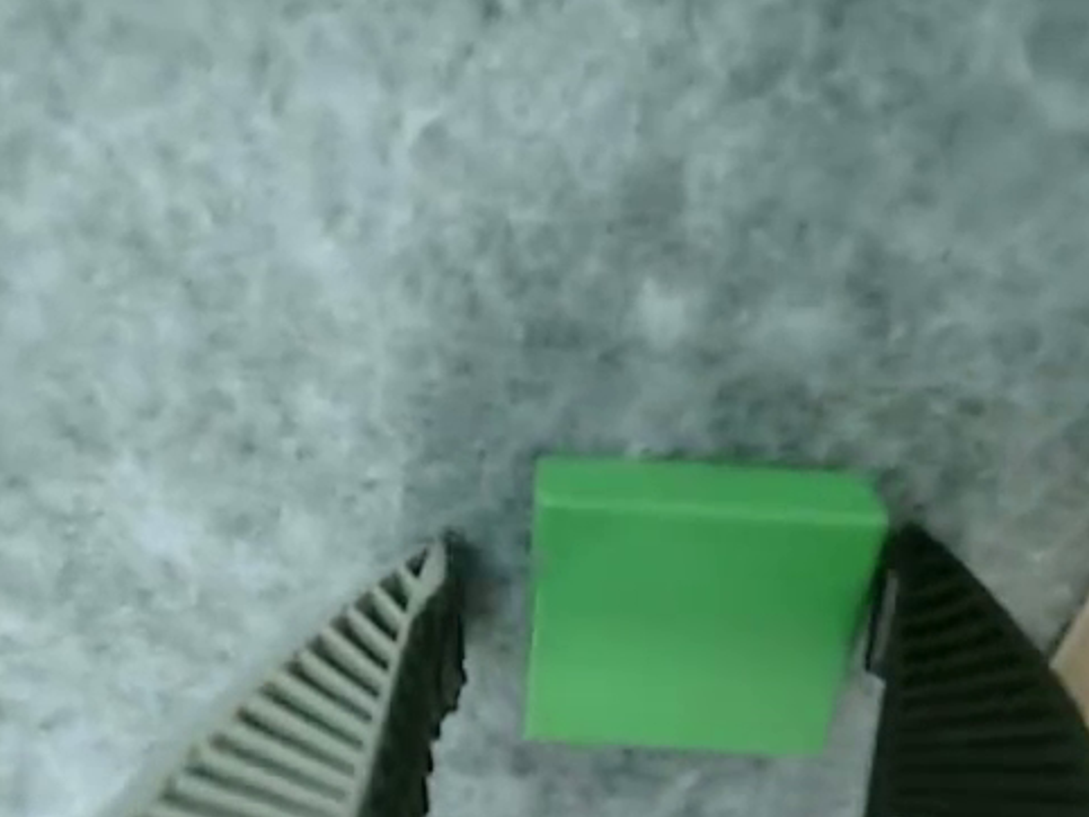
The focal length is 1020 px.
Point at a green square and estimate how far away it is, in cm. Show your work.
Position in the image: (697, 585)
Opposite edges: (535, 597), (860, 615)
Span in the image = sqrt((860 - 535)^2 + (615 - 597)^2) = 325 px
Real span ≈ 3.4 cm
Distance from the camera = focal length * real span / span in the image = 1020 * 3.4 / 325 = 10.7 cm
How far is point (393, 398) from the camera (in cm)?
10.3
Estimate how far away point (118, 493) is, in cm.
10.8
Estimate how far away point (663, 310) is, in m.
0.099
